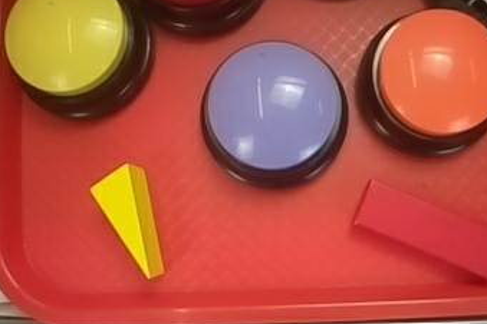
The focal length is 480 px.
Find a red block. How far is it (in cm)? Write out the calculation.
Position in the image: (433, 230)
Endpoints: (424, 252), (442, 208)
Size in pixels = √((442 − 424)² + (252 − 208)²) = 48 px
True size ≈ 2.7 cm
Depth = focal length × true size ÷ size in pixels = 480 × 2.7 ÷ 48 = 27.0 cm
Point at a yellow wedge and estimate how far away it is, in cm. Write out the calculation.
Position in the image: (132, 218)
Endpoints: (110, 172), (161, 250)
Size in pixels = √((161 − 110)² + (250 − 172)²) = 93 px
True size ≈ 5.0 cm
Depth = focal length × true size ÷ size in pixels = 480 × 5.0 ÷ 93 = 25.8 cm
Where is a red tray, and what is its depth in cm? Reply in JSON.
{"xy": [305, 286], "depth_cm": 26.9}
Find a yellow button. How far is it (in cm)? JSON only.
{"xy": [66, 33], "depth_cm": 24.0}
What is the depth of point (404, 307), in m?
0.258
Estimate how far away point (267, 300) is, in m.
0.260
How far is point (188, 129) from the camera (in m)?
0.272
